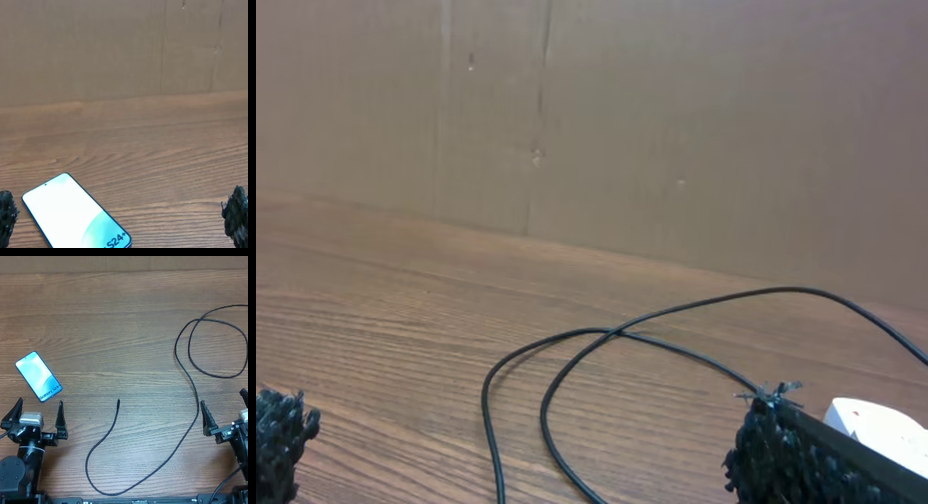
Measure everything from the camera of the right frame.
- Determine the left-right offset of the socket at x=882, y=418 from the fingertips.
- Right by 26.4 centimetres
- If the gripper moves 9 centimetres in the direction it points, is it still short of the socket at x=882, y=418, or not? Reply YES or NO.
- YES
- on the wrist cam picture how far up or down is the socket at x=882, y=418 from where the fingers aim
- Down by 18.4 centimetres
